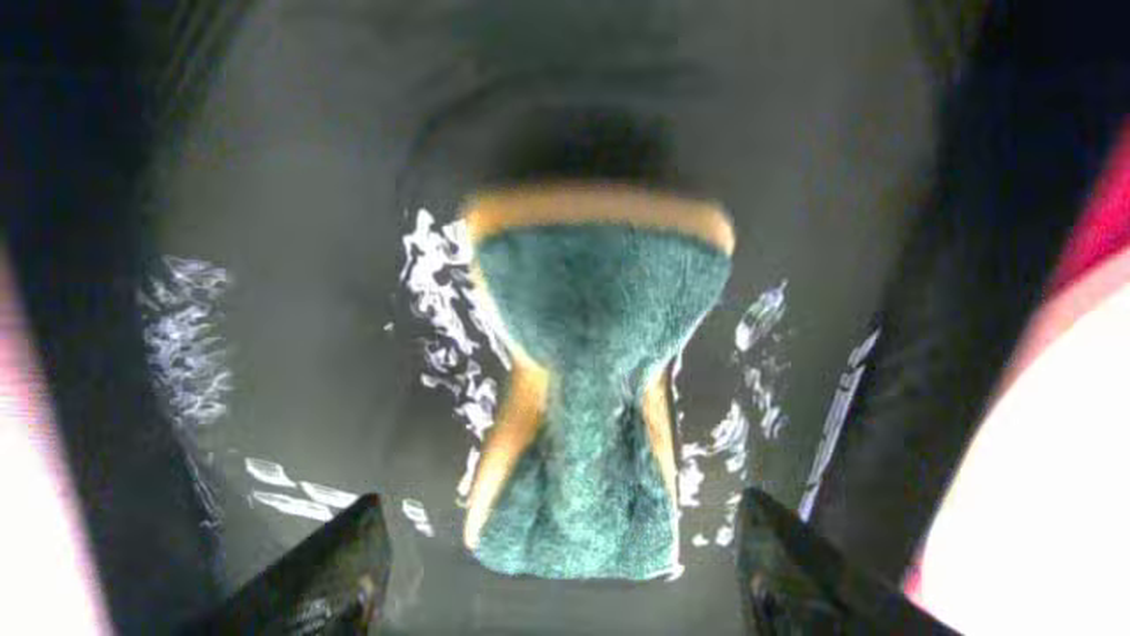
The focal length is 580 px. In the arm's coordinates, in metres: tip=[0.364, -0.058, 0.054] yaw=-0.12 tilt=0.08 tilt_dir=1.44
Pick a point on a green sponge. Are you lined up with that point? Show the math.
Green sponge: pixel (592, 407)
Where the gripper would land: (562, 417)
Gap right in the image ~ 0.007 m
Gap up in the image ~ 0.003 m
Image right, in the arm's axes = (cos(yaw), sin(yaw)) = (cos(-0.12), sin(-0.12)) = (0.993, -0.120)
Image up, in the arm's axes = (-sin(yaw), cos(yaw)) = (0.120, 0.993)
Move = gap right * image right + gap up * image up = 0.007 * (0.993, -0.120) + 0.003 * (0.120, 0.993) = (0.007, 0.002) m
Target = tip + move = (0.364, -0.058) + (0.007, 0.002) = (0.371, -0.056) m
Length of the move = sqrt(0.007**2 + 0.002**2) = 0.007 m
Lined up (within 0.02 m)? 0.007 < 0.02, so yes
